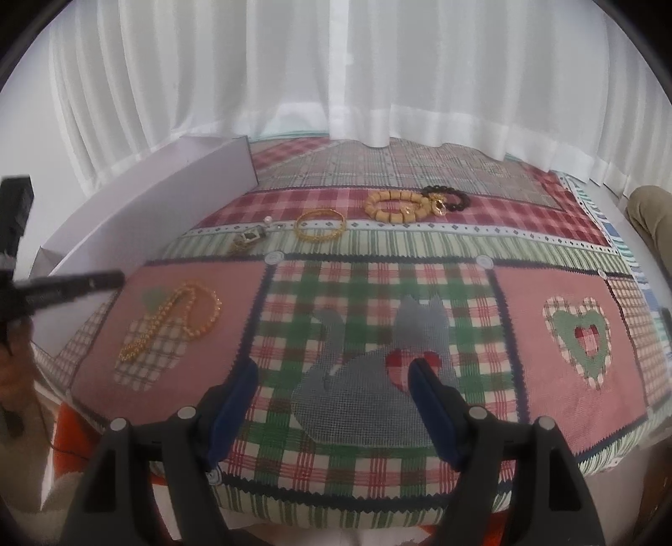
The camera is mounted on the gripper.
How far does the camera sit from the point at (x=293, y=482)? 14.1 centimeters.
How far does the camera sit from the point at (x=387, y=456)? 15.1 centimeters.
How far does the camera sit from the point at (x=261, y=135)? 61.3 centimeters.
How far does the camera sit from the point at (x=133, y=176)? 43.6 centimeters.
How far does the camera sit from the point at (x=314, y=374)? 20.1 centimeters.
How far does the camera sit from the point at (x=397, y=448)? 15.5 centimeters.
